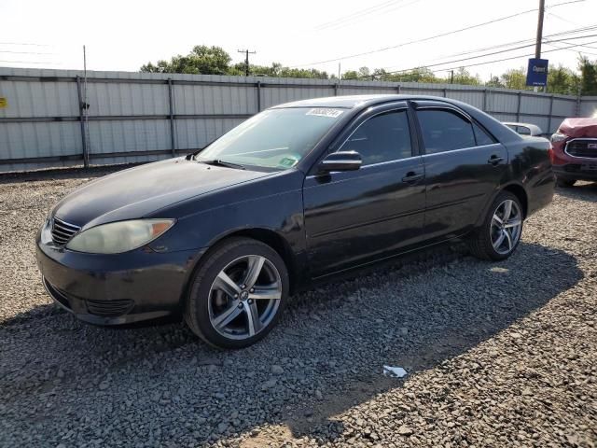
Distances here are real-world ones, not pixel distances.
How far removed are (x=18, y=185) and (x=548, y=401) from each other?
411 inches

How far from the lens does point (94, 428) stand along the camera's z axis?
7.98 ft

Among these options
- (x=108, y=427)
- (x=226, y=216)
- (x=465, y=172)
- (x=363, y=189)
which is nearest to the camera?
(x=108, y=427)

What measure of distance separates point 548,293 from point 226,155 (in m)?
2.93

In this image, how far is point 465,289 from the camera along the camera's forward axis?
422 cm

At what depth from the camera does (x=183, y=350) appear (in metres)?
3.19

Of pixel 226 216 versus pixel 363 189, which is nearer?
pixel 226 216

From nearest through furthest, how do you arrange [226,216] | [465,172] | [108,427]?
[108,427], [226,216], [465,172]

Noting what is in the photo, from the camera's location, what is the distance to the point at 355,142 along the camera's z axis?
3762 millimetres

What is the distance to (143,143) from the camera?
518 inches

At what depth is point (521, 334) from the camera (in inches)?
134

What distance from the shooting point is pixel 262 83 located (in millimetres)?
14719

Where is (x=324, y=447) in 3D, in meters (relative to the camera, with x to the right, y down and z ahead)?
(0.12, 1.04, 2.30)

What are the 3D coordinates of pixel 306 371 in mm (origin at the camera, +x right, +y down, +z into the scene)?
(48, 885, 2959)

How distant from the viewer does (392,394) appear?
2.72 m

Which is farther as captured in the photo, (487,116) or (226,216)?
(487,116)

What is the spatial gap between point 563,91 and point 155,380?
57097mm

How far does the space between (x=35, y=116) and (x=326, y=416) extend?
1161cm

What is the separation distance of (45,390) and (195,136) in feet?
38.8

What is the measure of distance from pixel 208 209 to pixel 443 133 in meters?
2.45

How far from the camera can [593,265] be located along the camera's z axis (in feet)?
15.7

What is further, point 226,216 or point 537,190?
point 537,190

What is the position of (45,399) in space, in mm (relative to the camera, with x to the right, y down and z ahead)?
(-1387, 958, 2691)
